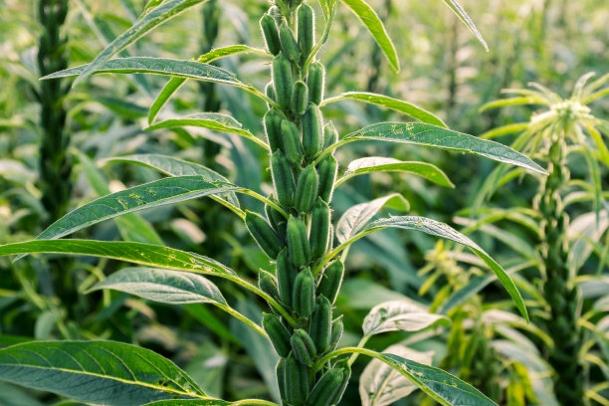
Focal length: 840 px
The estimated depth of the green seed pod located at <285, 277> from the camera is 15.7 in.
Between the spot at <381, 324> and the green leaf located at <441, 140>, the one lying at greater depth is the spot at <381, 324>.
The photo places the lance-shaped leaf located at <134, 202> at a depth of 14.1 in.
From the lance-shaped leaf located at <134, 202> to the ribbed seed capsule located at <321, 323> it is 4.2 in.
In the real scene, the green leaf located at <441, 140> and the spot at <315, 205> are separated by 2.6 in, point to point.
